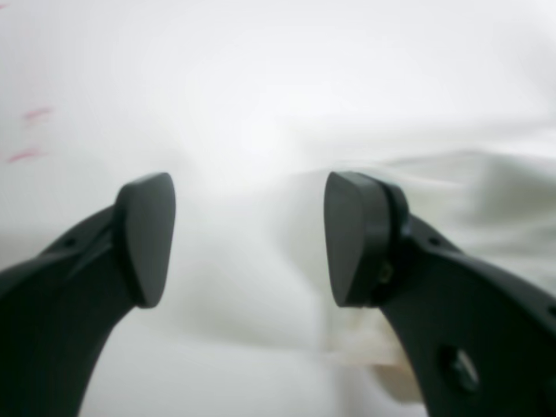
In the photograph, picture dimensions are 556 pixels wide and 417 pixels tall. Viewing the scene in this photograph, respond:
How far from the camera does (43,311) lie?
0.06 meters

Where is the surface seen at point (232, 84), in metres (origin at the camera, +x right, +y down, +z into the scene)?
(-0.038, -0.103, 0.261)

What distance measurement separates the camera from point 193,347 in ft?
0.74

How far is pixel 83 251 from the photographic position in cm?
7.0

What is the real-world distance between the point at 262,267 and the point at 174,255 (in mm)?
68

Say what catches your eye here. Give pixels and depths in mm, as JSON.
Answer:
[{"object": "cloth", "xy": [496, 220], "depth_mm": 240}]

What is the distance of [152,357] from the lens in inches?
8.79

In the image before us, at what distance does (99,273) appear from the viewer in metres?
0.07

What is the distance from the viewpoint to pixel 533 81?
0.846 feet

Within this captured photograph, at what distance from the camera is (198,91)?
0.850 feet

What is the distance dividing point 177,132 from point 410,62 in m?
0.20

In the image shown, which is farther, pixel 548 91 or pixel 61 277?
pixel 548 91

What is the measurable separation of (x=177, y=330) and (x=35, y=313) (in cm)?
18.5

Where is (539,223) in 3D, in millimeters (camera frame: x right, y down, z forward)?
(189, 11, 239)

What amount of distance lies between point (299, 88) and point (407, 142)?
9.6cm

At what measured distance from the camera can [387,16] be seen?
0.27 m

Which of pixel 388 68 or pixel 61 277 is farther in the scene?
pixel 388 68

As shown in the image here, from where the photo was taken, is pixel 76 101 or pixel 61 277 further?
pixel 76 101
